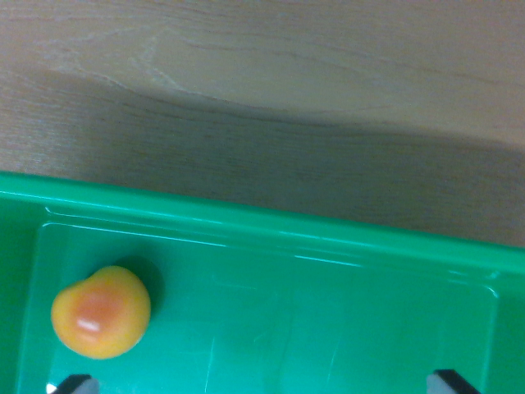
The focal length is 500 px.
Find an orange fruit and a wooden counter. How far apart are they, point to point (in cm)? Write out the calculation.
Orange fruit: at (100, 313), depth ≈ 31.6 cm
Wooden counter: at (262, 99), depth ≈ 37.5 cm
Gap in the image plane ≈ 17.8 cm
Depth gap = 37.5 - 31.6 = 5.9 cm
Total distance = sqrt(gap in the image plane^2 + depth gap^2) = sqrt(17.8^2 + 5.9^2) = 18.8 cm
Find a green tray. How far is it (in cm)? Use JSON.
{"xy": [271, 231], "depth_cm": 24.3}
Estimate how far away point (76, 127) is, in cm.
37.1
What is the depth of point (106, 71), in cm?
37.0
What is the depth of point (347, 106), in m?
0.376
